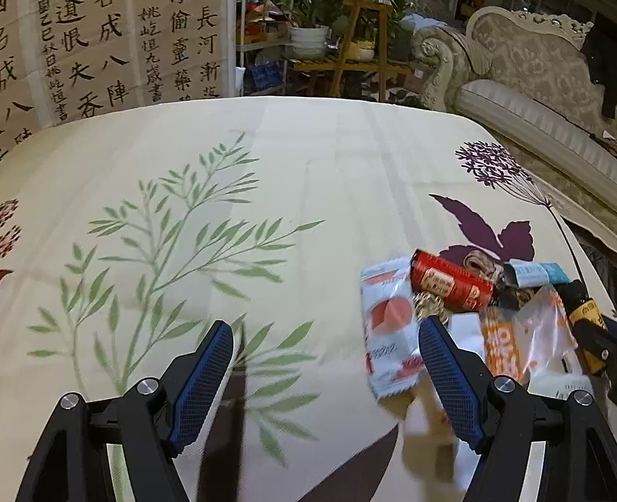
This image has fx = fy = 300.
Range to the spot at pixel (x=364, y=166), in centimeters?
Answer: Around 25.4 cm.
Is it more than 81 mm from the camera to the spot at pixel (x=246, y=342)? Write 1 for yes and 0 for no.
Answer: 1
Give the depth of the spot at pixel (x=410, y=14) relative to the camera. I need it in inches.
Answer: Maybe 81.1 in.
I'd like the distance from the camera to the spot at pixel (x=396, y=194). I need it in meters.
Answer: It's about 0.231 m away.
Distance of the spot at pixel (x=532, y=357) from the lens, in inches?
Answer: The camera is 4.8 in from the spot at pixel (x=532, y=357).
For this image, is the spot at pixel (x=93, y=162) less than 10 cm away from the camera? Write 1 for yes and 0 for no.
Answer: 0
